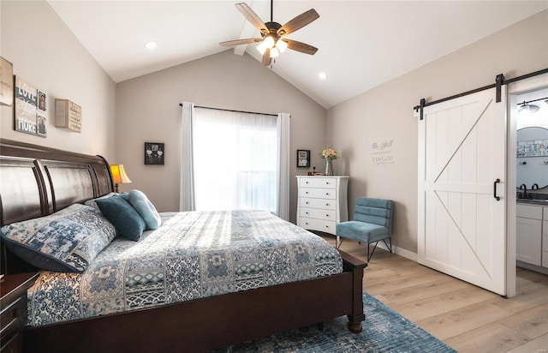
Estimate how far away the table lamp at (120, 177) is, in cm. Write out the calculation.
Edge pixels: (111, 164), (118, 191)
Real span ≈ 36.7 cm
Span in pixels = √((118 - 111)² + (191 - 164)²) = 28 px
Focal length ≈ 230 px
Depth = focal length · real span / span in pixels = 230 · 36.7 / 28 = 301.5 cm
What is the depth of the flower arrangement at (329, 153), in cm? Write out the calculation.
Edge pixels: (320, 154), (338, 154)
Real span ≈ 36.2 cm
Span in pixels = 338 - 320 = 18 px
Depth = focal length · real span / span in pixels = 230 · 36.2 / 18 = 462.6 cm
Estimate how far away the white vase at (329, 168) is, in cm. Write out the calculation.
Edge pixels: (329, 158), (329, 176)
Real span ≈ 35.3 cm
Span in pixels = 176 - 158 = 18 px
Depth = focal length · real span / span in pixels = 230 · 35.3 / 18 = 451.1 cm
